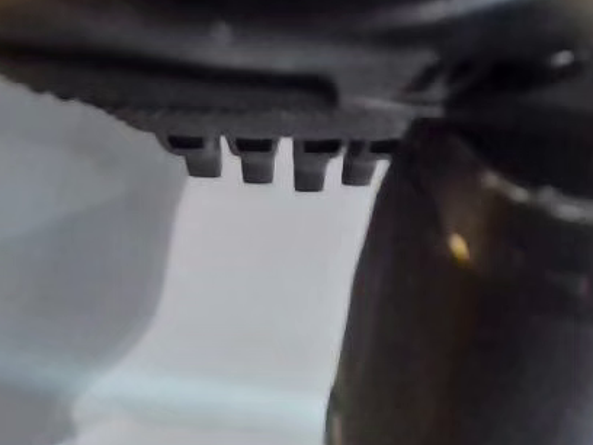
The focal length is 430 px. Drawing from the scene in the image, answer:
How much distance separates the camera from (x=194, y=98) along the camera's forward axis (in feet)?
0.20

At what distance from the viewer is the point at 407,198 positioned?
0.06 metres

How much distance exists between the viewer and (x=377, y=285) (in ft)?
0.21

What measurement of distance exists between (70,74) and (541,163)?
5.9 centimetres

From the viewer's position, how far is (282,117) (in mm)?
67

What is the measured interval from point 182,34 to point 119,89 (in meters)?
0.01

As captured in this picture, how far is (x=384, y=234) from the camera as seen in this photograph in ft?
0.21

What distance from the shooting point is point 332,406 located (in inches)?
2.92

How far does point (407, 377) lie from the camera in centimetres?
5.8

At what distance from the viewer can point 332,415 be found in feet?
0.24

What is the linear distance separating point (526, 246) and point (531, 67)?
0.91 inches

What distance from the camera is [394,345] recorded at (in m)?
0.06

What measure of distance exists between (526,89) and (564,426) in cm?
4.1

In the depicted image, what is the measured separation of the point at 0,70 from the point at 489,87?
6.3 centimetres

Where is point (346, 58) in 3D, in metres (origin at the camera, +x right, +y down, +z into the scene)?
(0.006, -0.020, 0.053)

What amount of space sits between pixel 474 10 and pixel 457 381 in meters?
0.04

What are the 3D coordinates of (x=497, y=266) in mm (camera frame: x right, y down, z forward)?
(23, 5, 51)

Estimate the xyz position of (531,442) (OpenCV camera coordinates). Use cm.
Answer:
(2.8, 2.6, 5.2)
